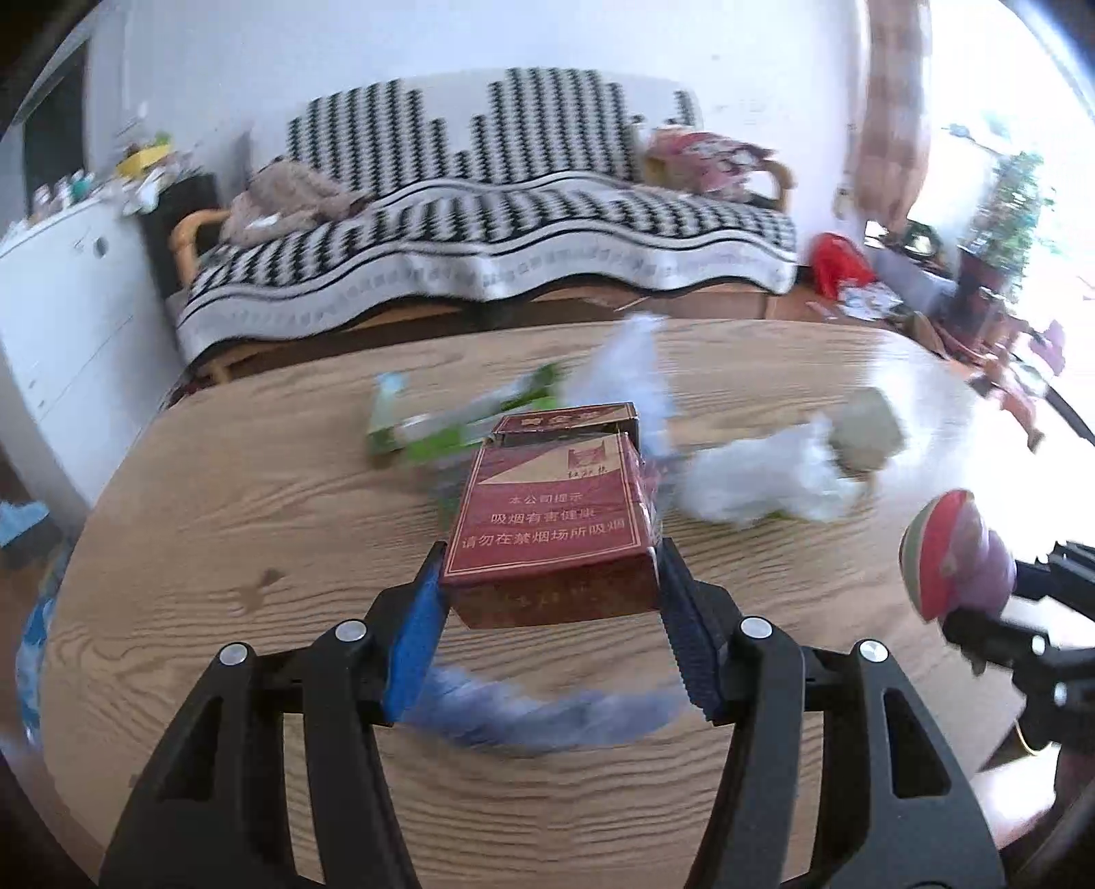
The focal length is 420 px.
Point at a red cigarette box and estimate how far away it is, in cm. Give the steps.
Location: (555, 520)
Endpoints: (453, 526), (653, 507)
Size in the image = √((653 - 453)² + (526 - 507)²) = 201 px
True size ≈ 5.8 cm
Distance = focal length · true size / size in the image = 420 · 5.8 / 201 = 12.1 cm
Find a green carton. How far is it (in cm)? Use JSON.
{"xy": [439, 431], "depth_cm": 26.5}
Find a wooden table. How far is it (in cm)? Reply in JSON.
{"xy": [226, 520], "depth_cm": 25.4}
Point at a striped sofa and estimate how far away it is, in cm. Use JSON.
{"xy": [493, 226], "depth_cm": 81.5}
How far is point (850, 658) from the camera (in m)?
0.061
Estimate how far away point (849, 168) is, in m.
1.489
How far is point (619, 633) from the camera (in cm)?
20.5
